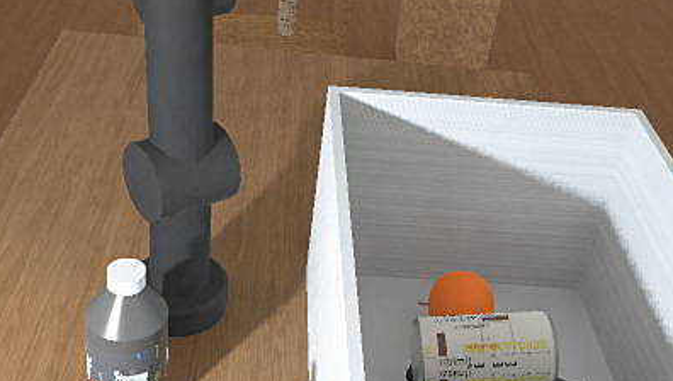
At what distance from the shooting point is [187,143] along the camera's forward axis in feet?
2.529

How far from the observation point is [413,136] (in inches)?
34.38

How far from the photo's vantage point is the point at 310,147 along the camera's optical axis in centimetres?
117.1

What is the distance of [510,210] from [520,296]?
10.2 centimetres

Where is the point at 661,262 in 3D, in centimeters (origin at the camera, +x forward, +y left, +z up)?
(79.6, -28.0, -6.2)

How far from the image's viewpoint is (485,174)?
90.1cm

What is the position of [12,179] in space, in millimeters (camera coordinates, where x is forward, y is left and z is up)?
(1044, 371, 13)

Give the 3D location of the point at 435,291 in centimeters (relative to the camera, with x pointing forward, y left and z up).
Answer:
(88.0, -9.5, -9.6)

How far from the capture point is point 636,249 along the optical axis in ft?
2.784

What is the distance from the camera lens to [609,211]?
0.916 meters

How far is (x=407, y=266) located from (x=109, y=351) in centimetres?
35.1

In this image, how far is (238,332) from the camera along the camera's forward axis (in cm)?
88.4

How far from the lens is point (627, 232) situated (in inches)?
34.23

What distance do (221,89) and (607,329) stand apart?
62.4 centimetres

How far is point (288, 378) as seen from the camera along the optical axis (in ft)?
2.764
